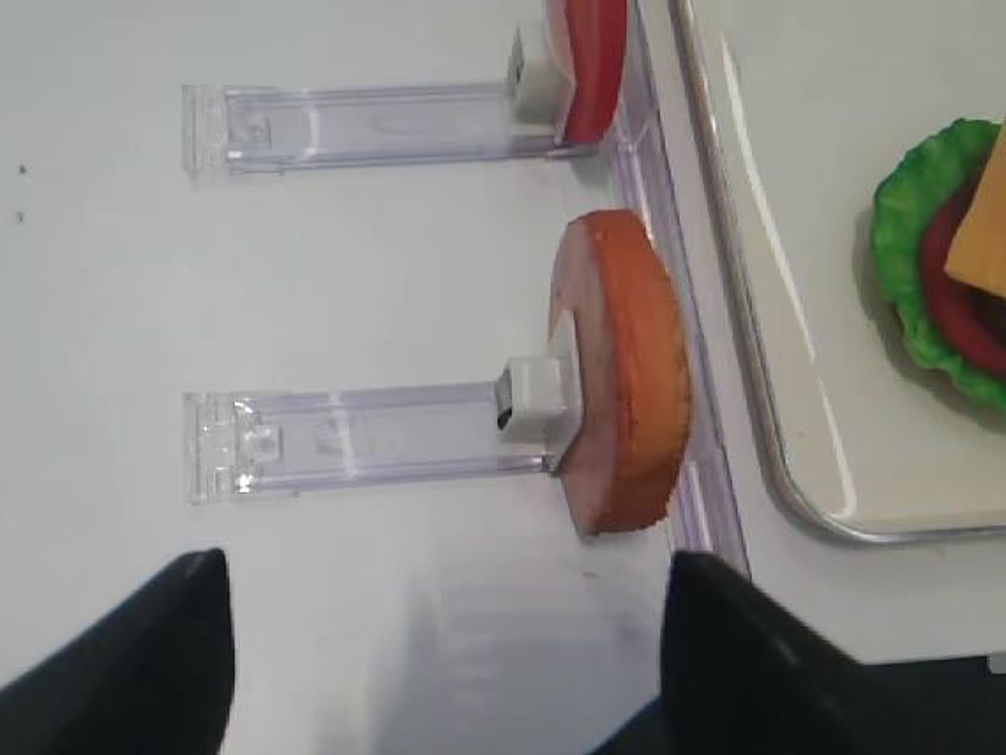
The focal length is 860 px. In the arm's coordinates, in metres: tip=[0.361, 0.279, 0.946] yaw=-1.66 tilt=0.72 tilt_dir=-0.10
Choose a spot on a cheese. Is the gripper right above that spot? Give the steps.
Cheese: pixel (976, 260)
Where the gripper would land: (436, 647)
Offset right in the picture ≈ 0.175 m
Offset up in the picture ≈ 0.117 m
Picture right, in the arm's axes = (cos(yaw), sin(yaw)) = (cos(-1.66), sin(-1.66)) = (-0.089, -0.996)
Picture up, in the arm's axes = (-sin(yaw), cos(yaw)) = (0.996, -0.089)
Move = offset right × picture right + offset up × picture up = 0.175 × (-0.089, -0.996) + 0.117 × (0.996, -0.089) = (0.101, -0.185) m
Target = tip + move = (0.361, 0.279) + (0.101, -0.185) = (0.462, 0.094) m
Length of the move = √(0.101² + (-0.185)²) = 0.211 m
Lined up (within 0.02 m)? 0.211 ≥ 0.02, so no
